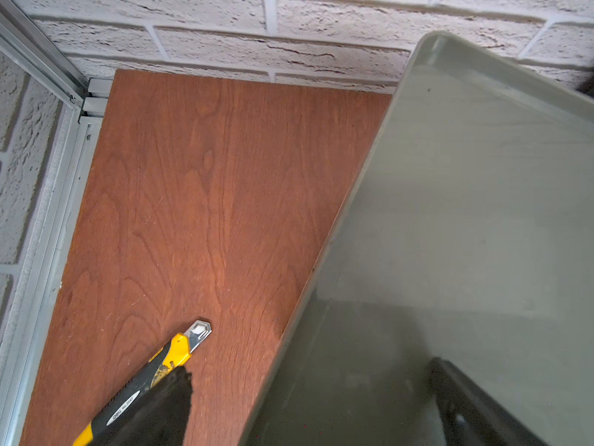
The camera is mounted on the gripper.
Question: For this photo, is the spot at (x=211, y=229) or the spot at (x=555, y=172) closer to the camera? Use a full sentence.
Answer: Of the spot at (x=211, y=229) and the spot at (x=555, y=172), nearest the camera position is the spot at (x=555, y=172).

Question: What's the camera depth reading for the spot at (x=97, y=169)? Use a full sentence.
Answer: The depth of the spot at (x=97, y=169) is 0.351 m.

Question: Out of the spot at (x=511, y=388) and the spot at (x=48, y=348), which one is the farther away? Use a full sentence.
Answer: Between the spot at (x=48, y=348) and the spot at (x=511, y=388), the one that lies farther from the camera is the spot at (x=48, y=348).

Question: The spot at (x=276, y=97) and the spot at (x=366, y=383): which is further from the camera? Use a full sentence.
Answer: Of the spot at (x=276, y=97) and the spot at (x=366, y=383), the camera is farther from the spot at (x=276, y=97).

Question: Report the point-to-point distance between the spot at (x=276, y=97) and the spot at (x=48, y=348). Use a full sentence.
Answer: In the real scene, the spot at (x=276, y=97) and the spot at (x=48, y=348) are separated by 0.403 m, point to point.

